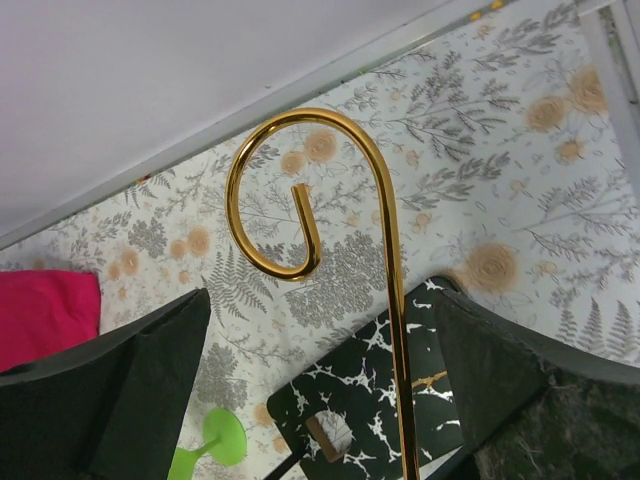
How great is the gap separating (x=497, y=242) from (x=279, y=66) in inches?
11.51

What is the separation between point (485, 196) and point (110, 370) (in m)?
0.348

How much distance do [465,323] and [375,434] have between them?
1.077ft

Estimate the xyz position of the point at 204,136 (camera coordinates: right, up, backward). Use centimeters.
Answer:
(-15.9, 14.4, -52.2)

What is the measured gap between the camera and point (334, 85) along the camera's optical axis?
0.434 m

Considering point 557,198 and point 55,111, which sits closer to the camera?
point 557,198

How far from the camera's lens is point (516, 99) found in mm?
347

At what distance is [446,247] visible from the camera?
1.241ft

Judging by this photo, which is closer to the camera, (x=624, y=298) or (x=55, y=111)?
(x=624, y=298)

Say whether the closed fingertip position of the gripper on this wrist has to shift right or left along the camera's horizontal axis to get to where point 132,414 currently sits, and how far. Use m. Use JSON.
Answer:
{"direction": "left", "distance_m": 0.043}

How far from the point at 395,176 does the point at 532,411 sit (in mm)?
339

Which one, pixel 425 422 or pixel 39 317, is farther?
pixel 39 317

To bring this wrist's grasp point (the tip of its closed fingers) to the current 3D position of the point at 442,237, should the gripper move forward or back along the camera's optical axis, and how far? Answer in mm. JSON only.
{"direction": "forward", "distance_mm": 231}

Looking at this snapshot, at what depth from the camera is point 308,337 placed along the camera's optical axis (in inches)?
17.78

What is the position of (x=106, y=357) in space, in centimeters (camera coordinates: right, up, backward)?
(-4.5, -2.4, -8.1)

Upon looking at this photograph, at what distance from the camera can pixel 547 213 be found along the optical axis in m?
0.338

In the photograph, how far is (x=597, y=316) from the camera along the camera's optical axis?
1.059ft

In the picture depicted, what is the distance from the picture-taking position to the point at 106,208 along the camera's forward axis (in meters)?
0.620

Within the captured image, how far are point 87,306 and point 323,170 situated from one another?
0.460 meters

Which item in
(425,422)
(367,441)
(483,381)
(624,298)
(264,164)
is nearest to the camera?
(483,381)

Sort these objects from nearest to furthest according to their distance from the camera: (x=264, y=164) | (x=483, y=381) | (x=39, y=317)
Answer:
(x=483, y=381), (x=264, y=164), (x=39, y=317)

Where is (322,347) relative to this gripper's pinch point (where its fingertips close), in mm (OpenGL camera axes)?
(-1, -98, -294)

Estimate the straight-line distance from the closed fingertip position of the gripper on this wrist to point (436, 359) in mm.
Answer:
256

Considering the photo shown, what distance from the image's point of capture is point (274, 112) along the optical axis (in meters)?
0.472

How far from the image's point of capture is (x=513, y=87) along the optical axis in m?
0.347

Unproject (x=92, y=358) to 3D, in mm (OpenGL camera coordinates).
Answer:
(-47, -23, -79)

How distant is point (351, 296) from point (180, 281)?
260mm
